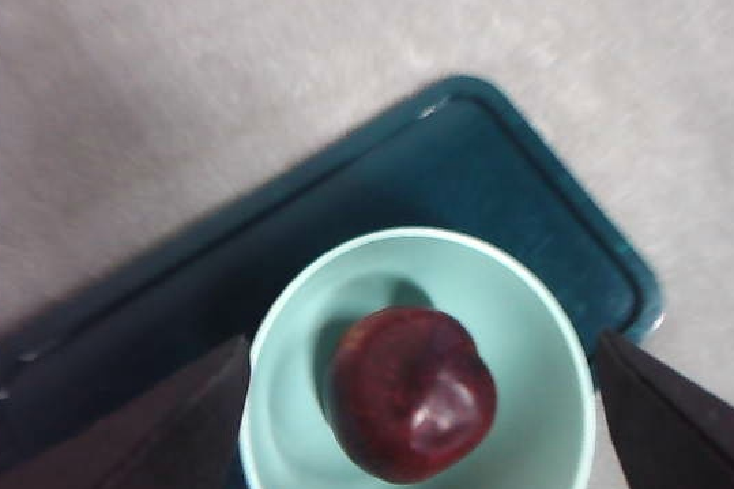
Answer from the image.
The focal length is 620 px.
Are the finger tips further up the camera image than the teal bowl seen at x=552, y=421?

yes

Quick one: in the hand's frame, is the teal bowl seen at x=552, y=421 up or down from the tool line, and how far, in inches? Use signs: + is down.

3.4

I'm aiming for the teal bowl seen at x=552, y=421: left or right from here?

right

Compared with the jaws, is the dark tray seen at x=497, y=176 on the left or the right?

right

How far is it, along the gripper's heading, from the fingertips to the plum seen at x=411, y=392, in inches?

2.8

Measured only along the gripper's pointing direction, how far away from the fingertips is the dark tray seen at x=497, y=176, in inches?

7.5

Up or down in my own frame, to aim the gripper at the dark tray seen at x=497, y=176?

down

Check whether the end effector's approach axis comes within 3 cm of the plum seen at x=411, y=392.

no

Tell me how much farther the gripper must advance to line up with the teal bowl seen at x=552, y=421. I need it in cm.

8.4

